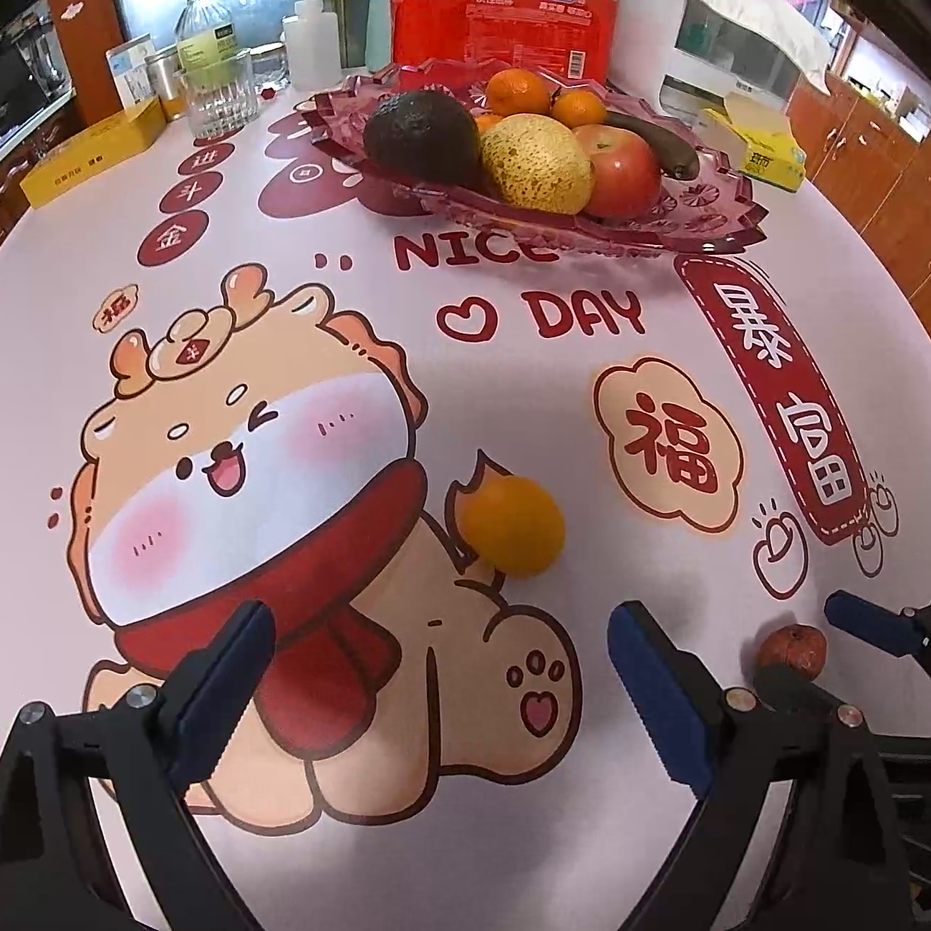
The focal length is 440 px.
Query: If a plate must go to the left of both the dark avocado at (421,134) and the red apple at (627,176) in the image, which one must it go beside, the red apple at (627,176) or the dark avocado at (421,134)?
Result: the dark avocado
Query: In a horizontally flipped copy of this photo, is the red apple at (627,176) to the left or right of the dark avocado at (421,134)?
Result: left
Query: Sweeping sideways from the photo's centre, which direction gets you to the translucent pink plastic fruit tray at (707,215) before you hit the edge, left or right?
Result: right
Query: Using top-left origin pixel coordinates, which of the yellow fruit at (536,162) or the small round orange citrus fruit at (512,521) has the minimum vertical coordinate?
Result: the yellow fruit
